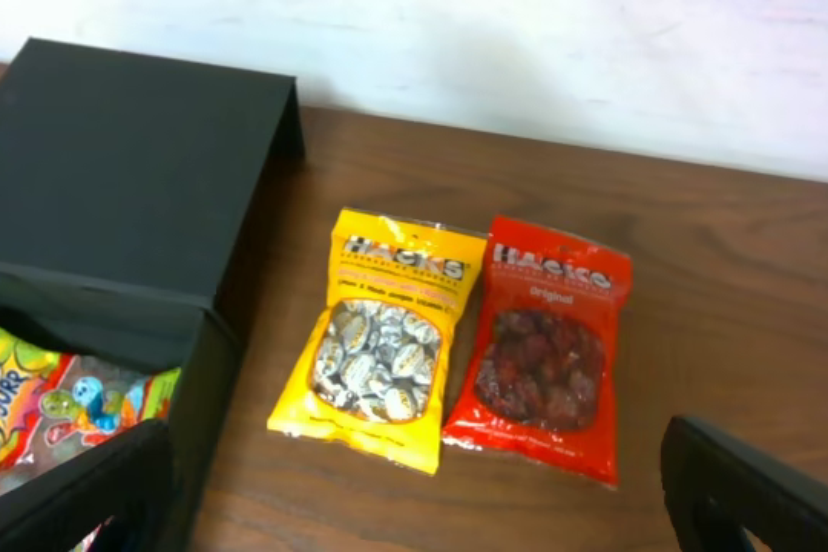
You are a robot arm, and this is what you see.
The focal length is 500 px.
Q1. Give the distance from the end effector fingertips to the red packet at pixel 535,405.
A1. 0.245 metres from the fingertips.

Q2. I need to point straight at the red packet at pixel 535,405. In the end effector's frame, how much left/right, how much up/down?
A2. You'd move 0.079 metres right and 0.140 metres down.

